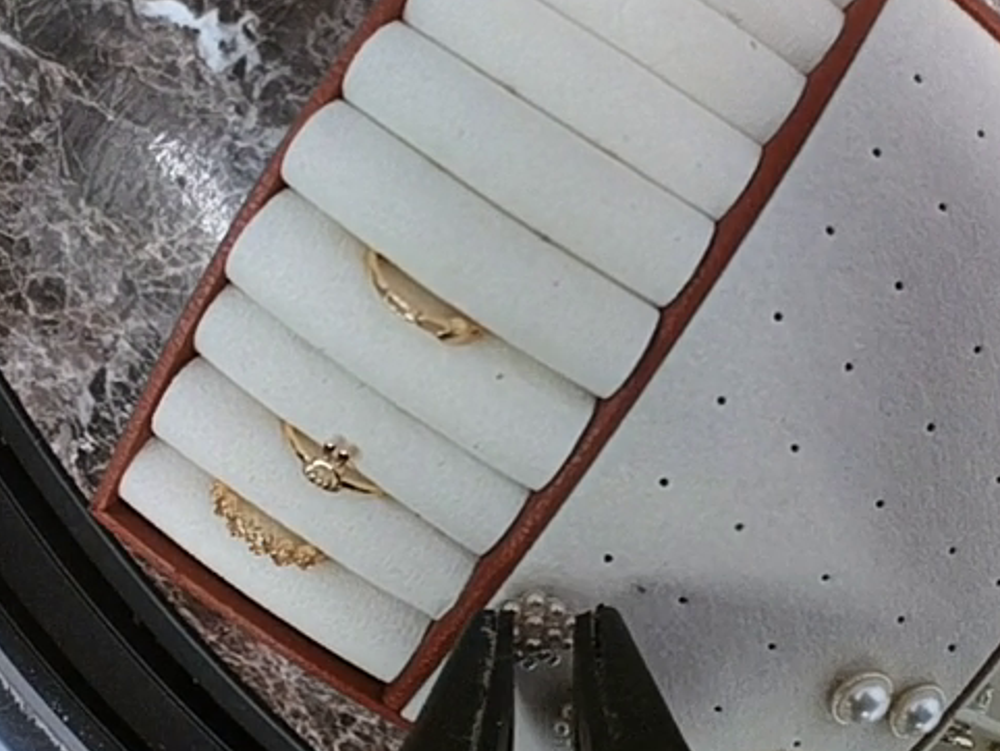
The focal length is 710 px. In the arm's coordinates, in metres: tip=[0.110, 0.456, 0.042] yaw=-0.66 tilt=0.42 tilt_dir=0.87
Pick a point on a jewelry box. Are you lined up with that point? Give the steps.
Jewelry box: at (689, 276)
Spot straight below the gripper: (545, 616)
Offset right in the image ≈ 0.020 m
Offset up in the image ≈ 0.052 m
Image right, in the arm's axes = (cos(yaw), sin(yaw)) = (cos(-0.66), sin(-0.66)) = (0.790, -0.613)
Image up, in the arm's axes = (-sin(yaw), cos(yaw)) = (0.613, 0.790)
Move = offset right × image right + offset up × image up = 0.020 × (0.790, -0.613) + 0.052 × (0.613, 0.790) = (0.048, 0.029) m
Target = tip + move = (0.110, 0.456) + (0.048, 0.029) = (0.158, 0.485) m
Length of the move = √(0.048² + 0.029²) = 0.056 m
Lined up (within 0.02 m)? 0.056 ≥ 0.02, so no
